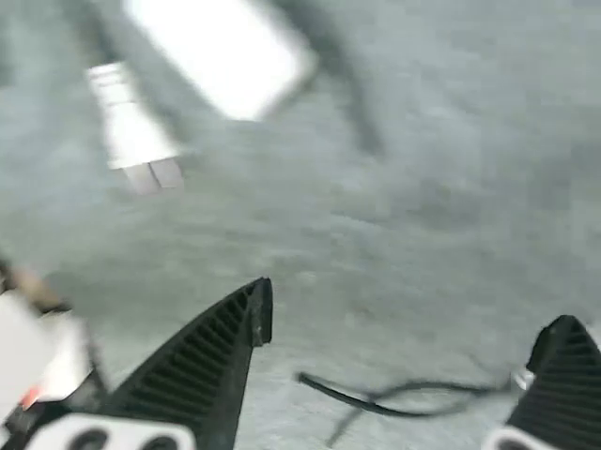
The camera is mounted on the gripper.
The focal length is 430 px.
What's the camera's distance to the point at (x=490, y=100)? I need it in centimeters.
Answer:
Approximately 16 cm.
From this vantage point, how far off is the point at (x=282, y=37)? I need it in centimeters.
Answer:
Approximately 15 cm.
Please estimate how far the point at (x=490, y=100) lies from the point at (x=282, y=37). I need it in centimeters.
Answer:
Approximately 8 cm.
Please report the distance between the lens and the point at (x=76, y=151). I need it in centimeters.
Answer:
Approximately 19 cm.
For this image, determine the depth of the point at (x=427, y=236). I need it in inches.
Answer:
Approximately 7 in.
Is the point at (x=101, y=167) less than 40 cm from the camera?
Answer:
Yes.
